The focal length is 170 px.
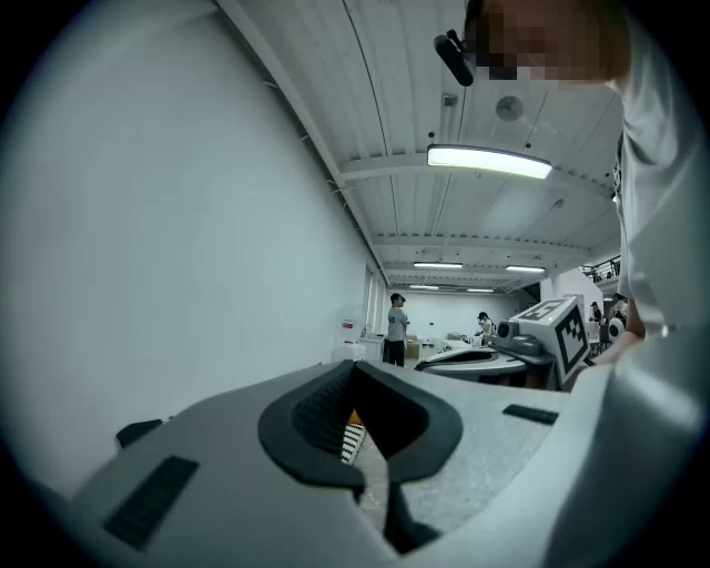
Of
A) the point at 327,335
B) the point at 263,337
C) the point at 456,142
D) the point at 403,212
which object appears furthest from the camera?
the point at 403,212

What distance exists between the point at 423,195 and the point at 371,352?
9.732ft

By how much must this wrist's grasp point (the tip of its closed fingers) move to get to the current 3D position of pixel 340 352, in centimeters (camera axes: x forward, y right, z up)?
(199.2, -18.2, -88.8)

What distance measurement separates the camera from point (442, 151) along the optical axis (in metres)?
1.096

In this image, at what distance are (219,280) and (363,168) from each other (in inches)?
69.85

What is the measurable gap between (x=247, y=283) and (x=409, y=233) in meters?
3.392

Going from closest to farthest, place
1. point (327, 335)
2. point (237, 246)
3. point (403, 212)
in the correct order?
point (237, 246) → point (327, 335) → point (403, 212)

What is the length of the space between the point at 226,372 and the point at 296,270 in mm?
973

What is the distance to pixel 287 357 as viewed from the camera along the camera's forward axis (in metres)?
1.320

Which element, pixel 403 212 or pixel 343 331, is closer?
pixel 343 331

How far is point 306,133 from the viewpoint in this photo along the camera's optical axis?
4.560 feet

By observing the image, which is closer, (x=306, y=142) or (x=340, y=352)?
(x=306, y=142)

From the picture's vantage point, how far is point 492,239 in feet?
9.901

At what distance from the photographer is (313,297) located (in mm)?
1741

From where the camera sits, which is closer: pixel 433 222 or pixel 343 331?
pixel 343 331

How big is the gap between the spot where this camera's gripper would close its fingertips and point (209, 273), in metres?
0.979

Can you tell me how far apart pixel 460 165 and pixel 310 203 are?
151.4 cm

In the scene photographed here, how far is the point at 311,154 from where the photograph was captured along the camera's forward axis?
5.121 ft

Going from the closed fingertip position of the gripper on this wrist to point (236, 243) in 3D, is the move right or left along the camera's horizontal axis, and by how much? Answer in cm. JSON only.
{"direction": "left", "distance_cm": 70.8}

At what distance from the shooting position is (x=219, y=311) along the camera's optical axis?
2.529 feet

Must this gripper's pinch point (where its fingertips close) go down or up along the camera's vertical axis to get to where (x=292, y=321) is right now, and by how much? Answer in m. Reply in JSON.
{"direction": "down", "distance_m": 0.301}

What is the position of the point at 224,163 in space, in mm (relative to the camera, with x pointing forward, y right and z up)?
(702, -743, 682)

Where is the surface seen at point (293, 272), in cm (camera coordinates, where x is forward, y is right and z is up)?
(142.6, -52.8, 7.8)

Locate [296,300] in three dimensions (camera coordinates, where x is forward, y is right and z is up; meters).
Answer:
(1.465, -0.512, -0.172)

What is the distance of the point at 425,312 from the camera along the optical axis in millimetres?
5591

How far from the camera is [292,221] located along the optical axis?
4.513ft

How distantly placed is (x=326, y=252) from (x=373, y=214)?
1.489 m
